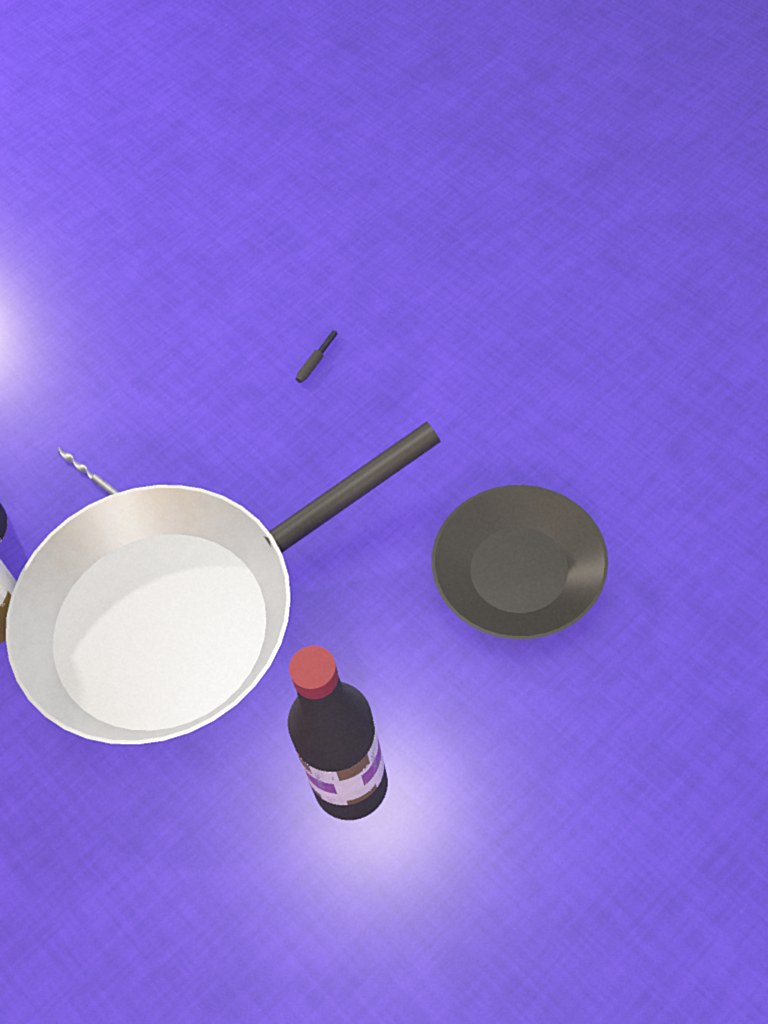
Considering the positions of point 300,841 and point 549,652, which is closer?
point 300,841

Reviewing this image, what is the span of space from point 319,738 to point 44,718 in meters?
0.313

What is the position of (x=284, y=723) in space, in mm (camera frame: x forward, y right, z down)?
(1035, -82, 174)

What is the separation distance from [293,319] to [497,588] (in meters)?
0.363

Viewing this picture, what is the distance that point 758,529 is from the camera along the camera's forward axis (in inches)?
42.89

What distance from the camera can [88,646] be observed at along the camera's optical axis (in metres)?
1.082

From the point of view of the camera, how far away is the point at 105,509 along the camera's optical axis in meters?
1.111

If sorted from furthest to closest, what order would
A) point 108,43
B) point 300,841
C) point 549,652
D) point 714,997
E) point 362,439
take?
point 108,43 → point 362,439 → point 549,652 → point 300,841 → point 714,997

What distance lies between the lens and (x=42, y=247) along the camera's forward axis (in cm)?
133.1

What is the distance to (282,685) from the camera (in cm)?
105.2

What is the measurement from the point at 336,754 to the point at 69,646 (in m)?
0.326

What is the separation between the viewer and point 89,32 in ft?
4.936

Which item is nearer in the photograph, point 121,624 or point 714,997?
point 714,997

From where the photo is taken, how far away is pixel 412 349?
48.07 inches

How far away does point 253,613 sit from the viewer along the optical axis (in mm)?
1085

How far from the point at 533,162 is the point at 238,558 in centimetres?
54.8

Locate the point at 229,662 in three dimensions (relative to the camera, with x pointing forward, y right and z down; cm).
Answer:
(106.3, -13.0, 12.7)
